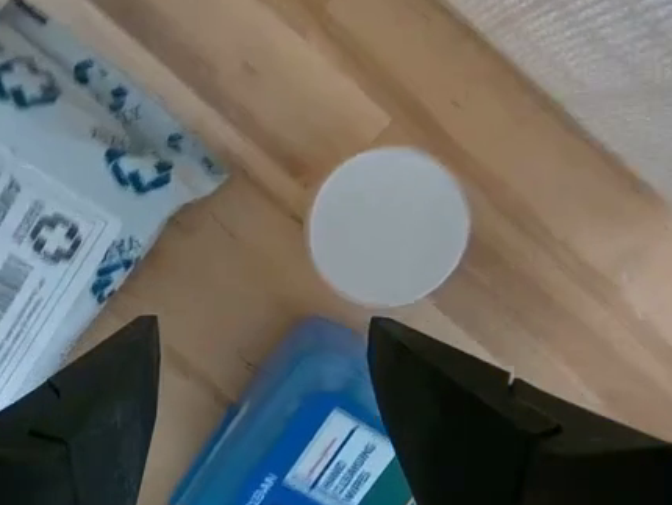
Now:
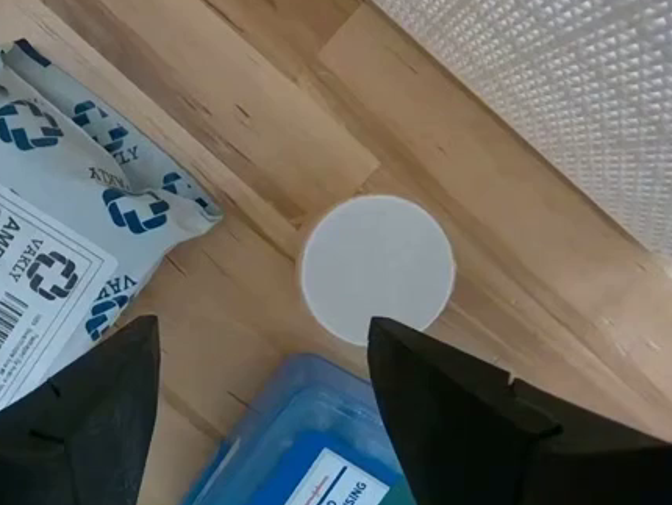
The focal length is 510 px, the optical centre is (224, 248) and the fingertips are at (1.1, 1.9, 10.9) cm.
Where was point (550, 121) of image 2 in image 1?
[574, 68]
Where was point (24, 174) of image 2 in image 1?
[23, 135]
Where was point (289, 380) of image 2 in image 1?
[297, 344]
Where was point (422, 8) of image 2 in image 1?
out of view
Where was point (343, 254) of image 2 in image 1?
[352, 211]
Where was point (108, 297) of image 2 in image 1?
[113, 259]
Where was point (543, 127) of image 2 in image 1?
[565, 76]
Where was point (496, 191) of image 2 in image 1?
[512, 146]
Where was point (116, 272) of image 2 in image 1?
[121, 234]
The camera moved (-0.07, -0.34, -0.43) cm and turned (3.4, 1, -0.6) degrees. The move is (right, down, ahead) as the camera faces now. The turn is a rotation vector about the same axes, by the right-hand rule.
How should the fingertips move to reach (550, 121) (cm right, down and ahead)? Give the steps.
Match in image 1: (574, 68)
Lens distortion: small
Without the rotation = (574, 68) rotated by (-3.4, -1, 0.6) degrees = (556, 107)
Disparity in y = 107 − 121 = -14 px
Pixels from centre = 107 − 248 = -141 px
Depth = (focal length × move down − pixels from centre × move ahead) / disparity = (510 × (-0.34) − (-141) × (-0.43)) / (-14) = (-173.4 − 60.63) / (-14) = -234.03 / (-14) = 16.7 cm
Right of the camera = (x − centre x) × depth / focal length = (550 − 224) × 16.7 / 510 = 10.7 cm
Down from the camera = (y − centre y) × depth / focal length = (121 − 248) × 16.7 / 510 = -4.2 cm
From the fingertips = (right, down, depth) − fingertips = (10.7, -4.2, 16.7) − (1.1, 1.9, 10.9) = (9.6, -6.1, 5.8) cm
Would the fingertips close on that exact spot? no
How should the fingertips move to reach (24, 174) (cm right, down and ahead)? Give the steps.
Match in image 1: (23, 135)
Lens distortion: small, but the parallax is too slight for a reliable depth
Estimated depth ≈ 17.3 cm
Right of the camera = (x − centre x) × depth / focal length = (24 − 224) × 17.3 / 510 = -6.8 cm
Down from the camera = (y − centre y) × depth / focal length = (174 − 248) × 17.3 / 510 = -2.5 cm
From the fingertips = (right, down, depth) − fingertips = (-6.8, -2.5, 17.3) − (1.1, 1.9, 10.9) = (-7.9, -4.4, 6.4) cm
Would the fingertips close on that exact spot? no
